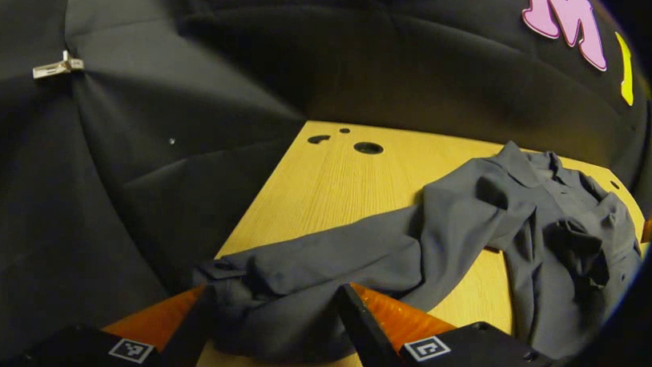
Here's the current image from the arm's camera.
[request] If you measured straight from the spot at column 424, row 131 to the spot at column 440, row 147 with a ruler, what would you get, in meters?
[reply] I get 0.082 m.
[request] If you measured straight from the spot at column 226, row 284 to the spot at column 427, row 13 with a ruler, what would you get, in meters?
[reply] I get 0.544 m.
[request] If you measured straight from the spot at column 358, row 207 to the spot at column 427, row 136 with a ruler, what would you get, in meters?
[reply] I get 0.341 m.
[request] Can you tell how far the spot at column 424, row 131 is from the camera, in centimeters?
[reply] I'd estimate 54.7 cm.
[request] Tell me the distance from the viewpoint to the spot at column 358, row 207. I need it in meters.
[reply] The camera is 0.293 m from the spot at column 358, row 207.
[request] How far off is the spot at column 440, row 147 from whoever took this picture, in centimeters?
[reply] About 48.5 cm from the camera.
